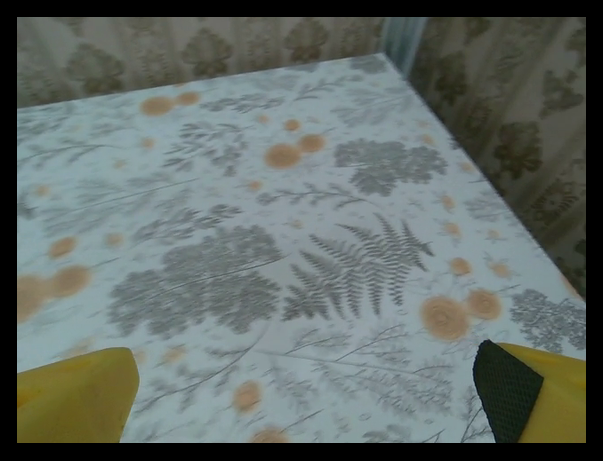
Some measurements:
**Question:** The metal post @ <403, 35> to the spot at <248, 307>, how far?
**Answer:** Approx. 0.460 metres

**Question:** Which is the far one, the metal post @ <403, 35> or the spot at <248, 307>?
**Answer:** The metal post @ <403, 35>

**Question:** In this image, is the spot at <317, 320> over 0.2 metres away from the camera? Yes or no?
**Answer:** Yes

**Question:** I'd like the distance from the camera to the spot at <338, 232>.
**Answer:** Approx. 0.345 metres

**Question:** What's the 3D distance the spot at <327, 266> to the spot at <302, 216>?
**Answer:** Approx. 0.061 metres

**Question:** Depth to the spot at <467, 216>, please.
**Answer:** Approx. 0.364 metres

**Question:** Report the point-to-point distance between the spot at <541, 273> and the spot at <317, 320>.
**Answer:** Approx. 0.222 metres

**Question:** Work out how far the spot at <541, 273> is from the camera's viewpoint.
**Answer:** Approx. 0.329 metres

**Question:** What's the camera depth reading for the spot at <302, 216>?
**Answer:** Approx. 0.353 metres

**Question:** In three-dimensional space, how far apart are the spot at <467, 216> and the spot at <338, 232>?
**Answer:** Approx. 0.140 metres

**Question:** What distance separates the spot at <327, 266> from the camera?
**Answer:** Approx. 0.323 metres

